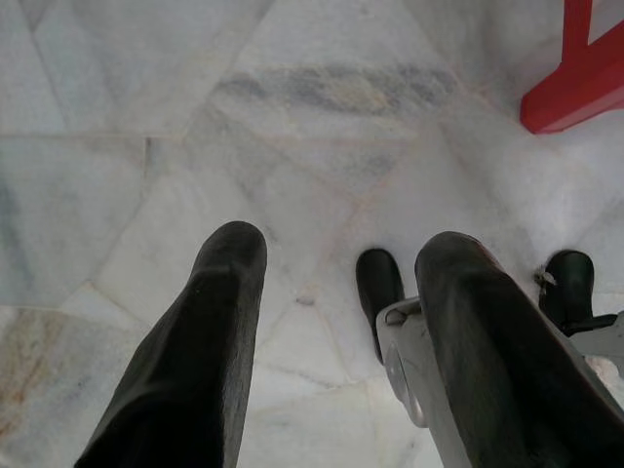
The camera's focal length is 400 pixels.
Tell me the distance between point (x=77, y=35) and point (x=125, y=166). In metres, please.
0.24
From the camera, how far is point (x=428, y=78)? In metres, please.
0.63
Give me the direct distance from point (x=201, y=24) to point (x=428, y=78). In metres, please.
0.39
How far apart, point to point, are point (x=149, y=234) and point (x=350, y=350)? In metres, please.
0.40
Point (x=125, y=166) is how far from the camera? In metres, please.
0.68
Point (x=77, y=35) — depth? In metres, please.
0.68
